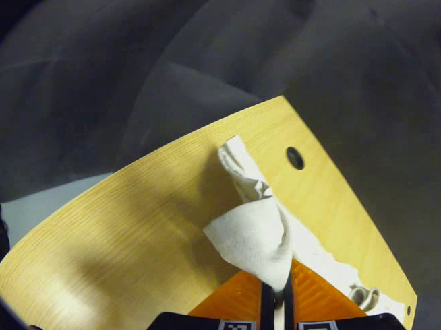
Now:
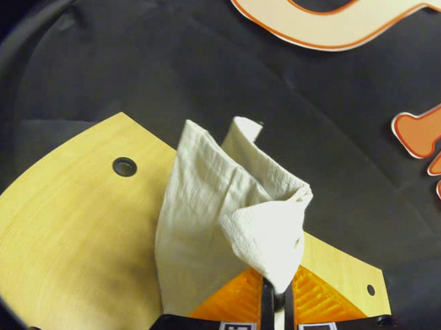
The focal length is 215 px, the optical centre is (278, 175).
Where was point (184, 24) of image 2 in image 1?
[408, 53]
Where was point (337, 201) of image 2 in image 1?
[438, 235]
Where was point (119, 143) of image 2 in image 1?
[287, 130]
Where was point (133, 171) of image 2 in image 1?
[301, 165]
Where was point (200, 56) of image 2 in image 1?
[411, 90]
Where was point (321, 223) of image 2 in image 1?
[412, 248]
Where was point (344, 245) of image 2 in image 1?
[414, 270]
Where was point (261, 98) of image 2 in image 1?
[436, 146]
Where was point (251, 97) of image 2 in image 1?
[429, 142]
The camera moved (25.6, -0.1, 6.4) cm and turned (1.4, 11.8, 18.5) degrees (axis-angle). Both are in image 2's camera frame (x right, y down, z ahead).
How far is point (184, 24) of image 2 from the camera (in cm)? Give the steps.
In image 1: (408, 53)
Lens distortion: too large to triangulate
Depth ≈ 26.7 cm
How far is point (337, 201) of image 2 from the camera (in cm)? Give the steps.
In image 1: (438, 235)
Lens distortion: too large to triangulate
Depth ≈ 49.3 cm
